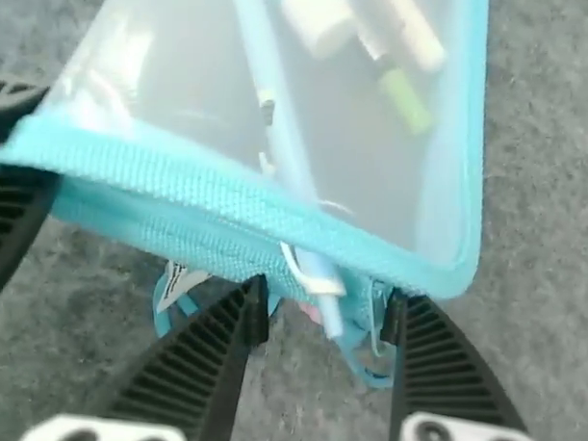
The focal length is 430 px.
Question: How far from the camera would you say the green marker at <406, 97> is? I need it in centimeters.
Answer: 26.8 centimeters

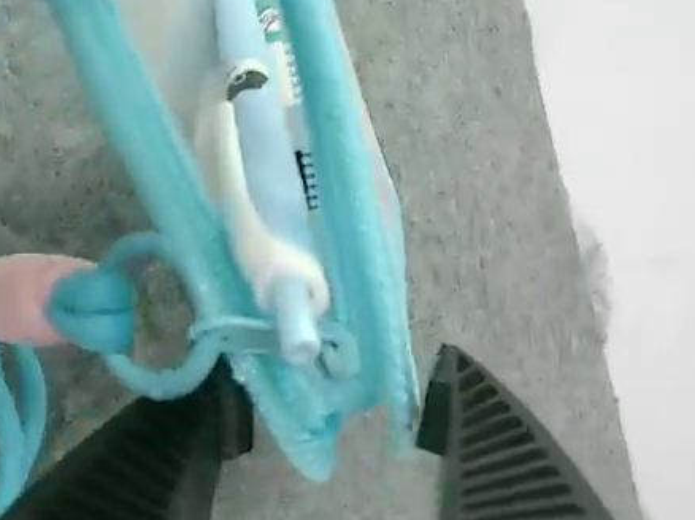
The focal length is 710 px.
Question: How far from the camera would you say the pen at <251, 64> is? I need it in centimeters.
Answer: 13.9 centimeters

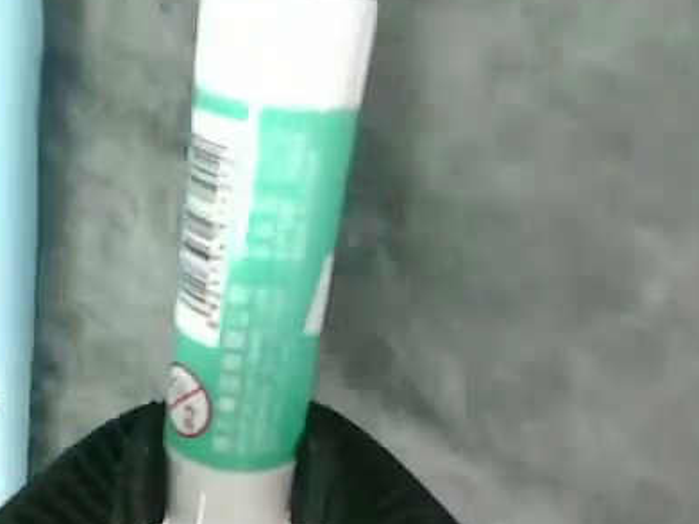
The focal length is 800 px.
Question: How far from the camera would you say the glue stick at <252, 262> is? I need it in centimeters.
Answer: 10.0 centimeters

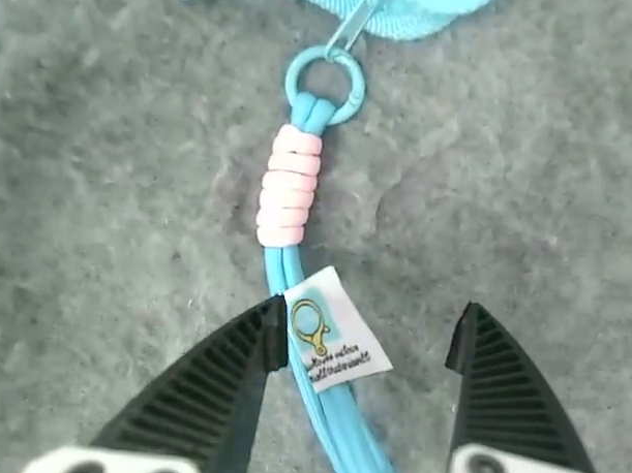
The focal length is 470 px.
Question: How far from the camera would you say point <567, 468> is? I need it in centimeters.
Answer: 7.6 centimeters

